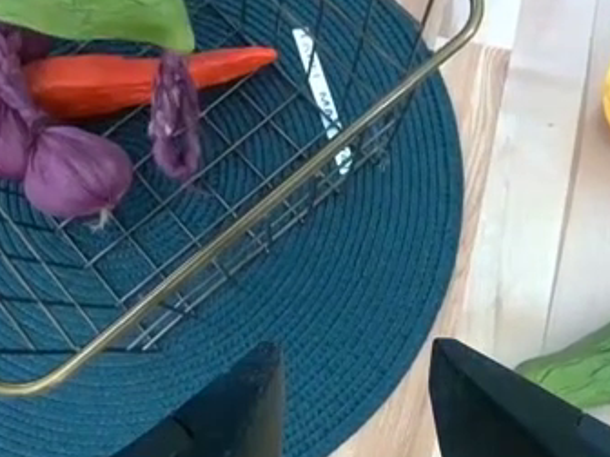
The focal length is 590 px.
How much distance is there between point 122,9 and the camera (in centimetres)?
23.9

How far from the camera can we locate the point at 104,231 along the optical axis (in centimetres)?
32.7

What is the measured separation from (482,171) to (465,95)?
48 mm

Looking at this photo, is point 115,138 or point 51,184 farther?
point 115,138

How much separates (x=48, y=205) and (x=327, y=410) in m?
0.17

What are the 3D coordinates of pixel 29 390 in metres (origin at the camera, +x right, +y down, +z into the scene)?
(-0.086, 0.051, 0.179)

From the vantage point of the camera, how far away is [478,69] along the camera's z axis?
350 millimetres

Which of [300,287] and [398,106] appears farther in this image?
[398,106]

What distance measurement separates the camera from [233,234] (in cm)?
19.2

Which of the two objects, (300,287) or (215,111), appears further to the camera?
(215,111)

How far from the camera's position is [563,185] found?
32.6cm

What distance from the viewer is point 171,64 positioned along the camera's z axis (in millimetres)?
253

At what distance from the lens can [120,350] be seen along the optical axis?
30.4 centimetres

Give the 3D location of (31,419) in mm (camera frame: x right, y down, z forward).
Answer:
(-142, 99, 297)

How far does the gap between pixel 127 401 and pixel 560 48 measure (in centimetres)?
31.5

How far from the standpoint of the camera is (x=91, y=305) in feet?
1.03

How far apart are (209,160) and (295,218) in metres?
0.06

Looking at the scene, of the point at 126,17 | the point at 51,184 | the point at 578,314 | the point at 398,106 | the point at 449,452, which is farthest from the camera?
the point at 398,106

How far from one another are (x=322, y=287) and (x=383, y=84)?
12.5 cm

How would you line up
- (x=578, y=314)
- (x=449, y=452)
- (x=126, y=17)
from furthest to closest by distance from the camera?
(x=578, y=314) → (x=126, y=17) → (x=449, y=452)

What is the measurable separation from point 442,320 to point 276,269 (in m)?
0.09

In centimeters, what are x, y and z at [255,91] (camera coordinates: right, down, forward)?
(-2.9, -8.0, 34.9)

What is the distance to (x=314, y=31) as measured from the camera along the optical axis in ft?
1.18
